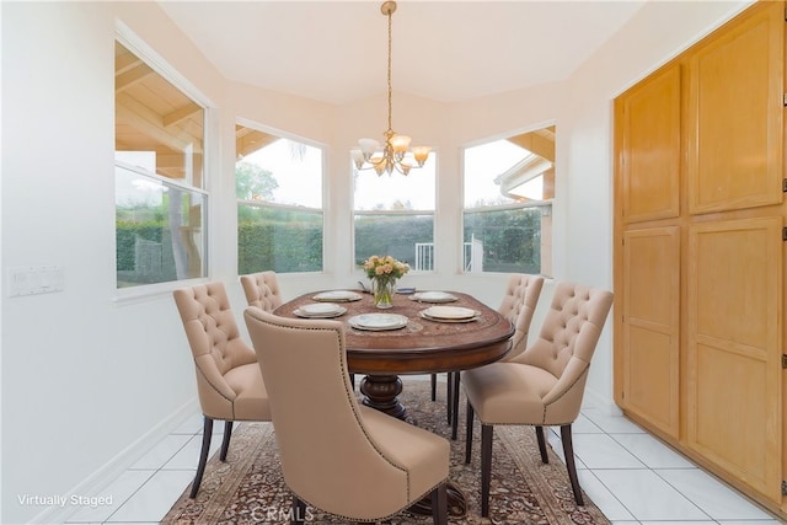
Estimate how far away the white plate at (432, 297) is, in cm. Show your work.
Opposite edges: (412, 297), (457, 297)
Physical size ≈ 30.3 cm
Size in the image = 457 - 412 = 45 px
Focal length ≈ 370 px
Distance from the camera = focal length · physical size / size in the image = 370 · 30.3 / 45 = 249.1 cm
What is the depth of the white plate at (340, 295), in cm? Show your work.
Opposite edges: (313, 296), (362, 296)
Physical size ≈ 33.2 cm
Size in the image = 362 - 313 = 49 px
Distance from the camera = focal length · physical size / size in the image = 370 · 33.2 / 49 = 250.7 cm
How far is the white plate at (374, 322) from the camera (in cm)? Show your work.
Opposite edges: (348, 321), (408, 321)
Physical size ≈ 27.3 cm
Size in the image = 408 - 348 = 60 px
Distance from the camera = focal length · physical size / size in the image = 370 · 27.3 / 60 = 168.3 cm
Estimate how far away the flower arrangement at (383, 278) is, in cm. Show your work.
Opposite edges: (386, 255), (386, 308)
Physical size ≈ 31.8 cm
Size in the image = 308 - 255 = 53 px
Distance from the camera = focal length · physical size / size in the image = 370 · 31.8 / 53 = 222.0 cm
